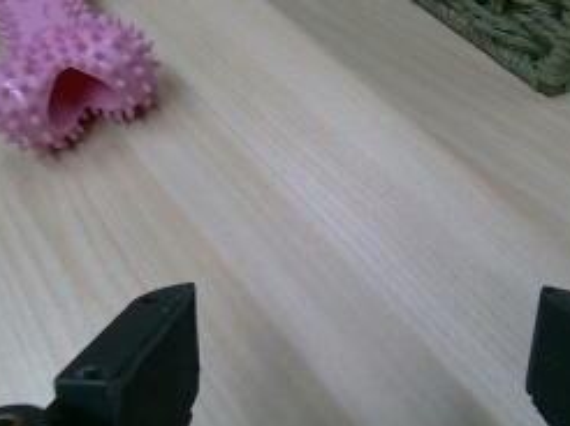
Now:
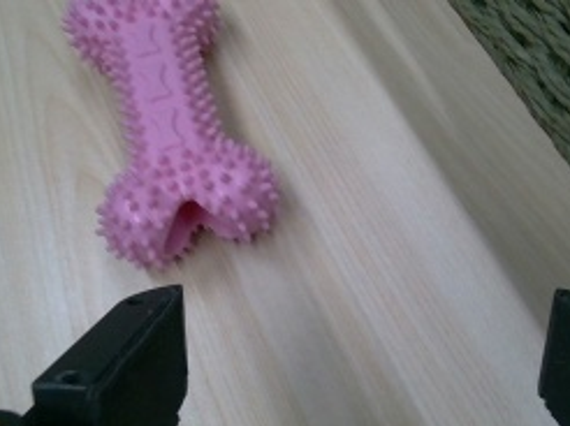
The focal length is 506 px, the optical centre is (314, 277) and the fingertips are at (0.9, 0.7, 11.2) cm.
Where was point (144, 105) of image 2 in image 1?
[17, 6]
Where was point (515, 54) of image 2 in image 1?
out of view
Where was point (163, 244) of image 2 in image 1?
[45, 108]
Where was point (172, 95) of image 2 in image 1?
out of view
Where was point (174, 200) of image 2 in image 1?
[50, 64]
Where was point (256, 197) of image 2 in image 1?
[129, 52]
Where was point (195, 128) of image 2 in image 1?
[65, 11]
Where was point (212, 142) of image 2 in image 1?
[79, 15]
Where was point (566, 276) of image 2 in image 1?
[446, 92]
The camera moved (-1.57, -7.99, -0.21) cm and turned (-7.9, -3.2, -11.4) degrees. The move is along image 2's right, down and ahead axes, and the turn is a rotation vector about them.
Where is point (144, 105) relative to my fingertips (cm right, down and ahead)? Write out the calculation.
Same point in image 1: (17, 6)
Lens distortion: small
Without the rotation = (17, 6) rotated by (7.9, 3.2, 11.4) degrees = (97, -138)
Parallax in y = -138 − 105 = -243 px
Pixels from centre = -138 − 277 = -415 px
Depth = (focal length × move down − pixels from centre × move ahead) ÷ parallax = (506 × (-7.99) − (-415) × (-0.21)) ÷ (-243) = (-4042.94 − 87.15) ÷ (-243) = -4130.09 ÷ (-243) = 17.0 cm
Right of the camera = (x − centre x) × depth ÷ focal length = (144 − 314) × 17.0 ÷ 506 = -5.7 cm
Down from the camera = (y − centre y) × depth ÷ focal length = (105 − 277) × 17.0 ÷ 506 = -5.8 cm
Offset = (right, down, depth) − fingertips = (-5.7, -5.8, 17.0) − (0.9, 0.7, 11.2) = (-6.6, -6.5, 5.8) cm
Between the fingers? no
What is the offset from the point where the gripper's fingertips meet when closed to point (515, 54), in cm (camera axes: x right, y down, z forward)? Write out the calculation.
Same point in image 1: out of view, so can't triangulate
Estimated depth ≈ 18.3 cm
Right of the camera = (x − centre x) × depth ÷ focal length = (515 − 314) × 18.3 ÷ 506 = 7.3 cm
Down from the camera = (y − centre y) × depth ÷ focal length = (54 − 277) × 18.3 ÷ 506 = -8.1 cm
Offset = (right, down, depth) − fingertips = (7.3, -8.1, 18.3) − (0.9, 0.7, 11.2) = (6.4, -8.8, 7.1) cm
Between the fingers? no
